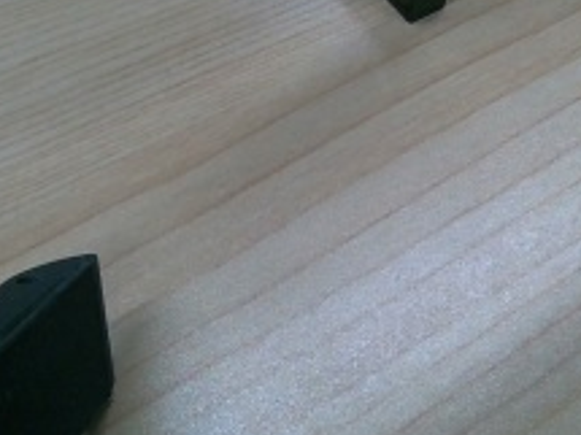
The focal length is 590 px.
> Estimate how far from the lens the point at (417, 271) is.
14.5 cm
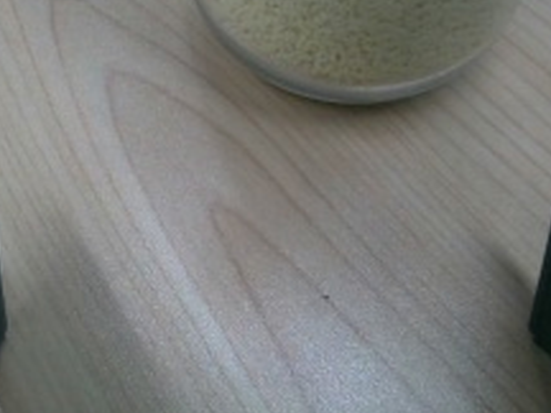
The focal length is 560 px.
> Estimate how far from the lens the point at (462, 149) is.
9.4 cm
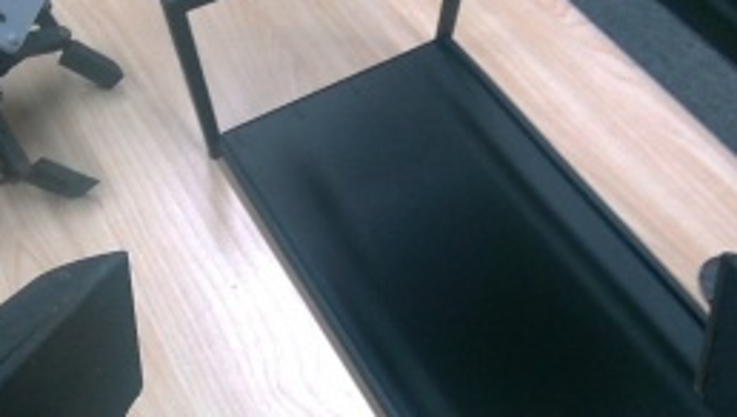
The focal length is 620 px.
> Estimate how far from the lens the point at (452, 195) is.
45.4 cm
